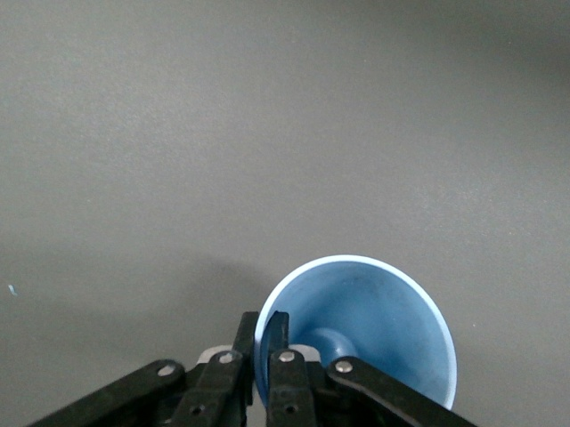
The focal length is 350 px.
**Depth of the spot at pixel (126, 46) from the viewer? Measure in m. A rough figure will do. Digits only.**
0.25

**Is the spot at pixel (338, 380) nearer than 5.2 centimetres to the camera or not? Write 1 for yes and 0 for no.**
0

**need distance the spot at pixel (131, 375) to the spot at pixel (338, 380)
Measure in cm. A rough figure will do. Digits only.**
7

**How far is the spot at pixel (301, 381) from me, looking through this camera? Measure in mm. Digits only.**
101

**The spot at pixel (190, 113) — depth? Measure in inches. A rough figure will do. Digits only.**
10

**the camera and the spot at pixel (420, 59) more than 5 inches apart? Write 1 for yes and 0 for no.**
1

